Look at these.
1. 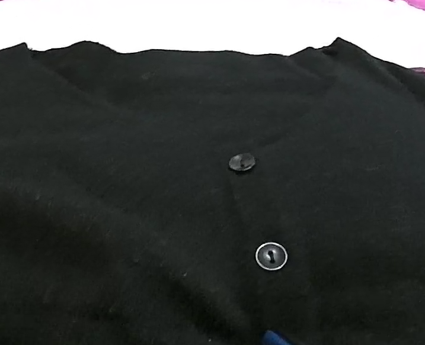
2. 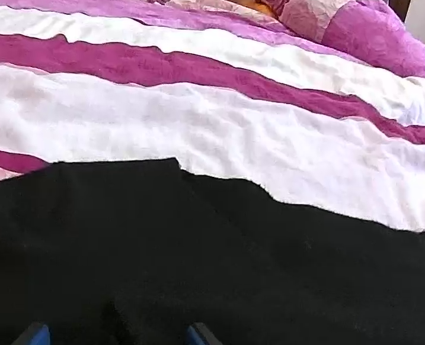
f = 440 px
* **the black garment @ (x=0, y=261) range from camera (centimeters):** 17
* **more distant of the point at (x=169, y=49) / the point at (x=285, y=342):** point at (x=169, y=49)
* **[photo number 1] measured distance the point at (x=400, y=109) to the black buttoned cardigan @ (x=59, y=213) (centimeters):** 23
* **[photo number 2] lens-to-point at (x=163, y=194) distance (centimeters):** 26
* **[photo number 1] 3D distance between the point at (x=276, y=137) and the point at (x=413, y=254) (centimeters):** 9
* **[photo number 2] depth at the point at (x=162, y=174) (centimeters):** 28
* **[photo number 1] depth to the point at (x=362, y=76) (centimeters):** 32
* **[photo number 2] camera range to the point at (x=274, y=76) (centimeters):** 64
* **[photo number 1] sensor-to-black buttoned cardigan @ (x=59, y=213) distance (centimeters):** 15
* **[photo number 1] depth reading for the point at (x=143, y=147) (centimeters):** 20
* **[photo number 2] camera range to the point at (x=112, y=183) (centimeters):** 26
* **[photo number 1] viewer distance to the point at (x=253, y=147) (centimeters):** 22
